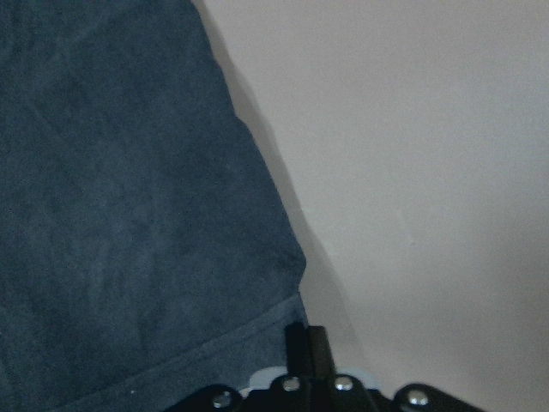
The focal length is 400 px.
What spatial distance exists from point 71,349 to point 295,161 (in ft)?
0.477

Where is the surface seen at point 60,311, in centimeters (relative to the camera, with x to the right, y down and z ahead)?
(-10.9, 5.4, 20.0)

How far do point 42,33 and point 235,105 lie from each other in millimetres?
113

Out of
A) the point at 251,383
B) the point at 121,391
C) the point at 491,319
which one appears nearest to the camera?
the point at 251,383

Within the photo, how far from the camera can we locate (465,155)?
0.177 meters

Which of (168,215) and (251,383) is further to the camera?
(168,215)

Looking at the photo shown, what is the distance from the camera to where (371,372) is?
17.4cm

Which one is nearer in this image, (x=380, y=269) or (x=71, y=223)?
(x=380, y=269)

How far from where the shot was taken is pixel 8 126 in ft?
0.688

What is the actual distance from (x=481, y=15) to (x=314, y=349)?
0.164 meters

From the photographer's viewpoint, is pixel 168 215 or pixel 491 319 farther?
pixel 168 215

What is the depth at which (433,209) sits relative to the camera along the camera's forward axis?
177 millimetres

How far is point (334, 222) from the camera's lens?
0.600 ft

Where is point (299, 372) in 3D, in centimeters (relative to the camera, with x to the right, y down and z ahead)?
(0.8, 5.3, 12.6)

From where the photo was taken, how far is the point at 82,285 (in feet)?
0.654

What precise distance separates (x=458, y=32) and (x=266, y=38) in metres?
0.090

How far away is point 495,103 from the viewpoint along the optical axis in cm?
17.6

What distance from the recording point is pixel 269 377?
14.6cm

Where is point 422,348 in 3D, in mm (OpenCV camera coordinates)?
(64, 62, 172)

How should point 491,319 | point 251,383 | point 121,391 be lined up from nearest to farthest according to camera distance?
point 251,383, point 491,319, point 121,391

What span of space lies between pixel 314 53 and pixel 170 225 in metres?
0.109

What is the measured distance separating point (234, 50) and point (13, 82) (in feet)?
0.395

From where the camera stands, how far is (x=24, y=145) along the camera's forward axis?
0.209m
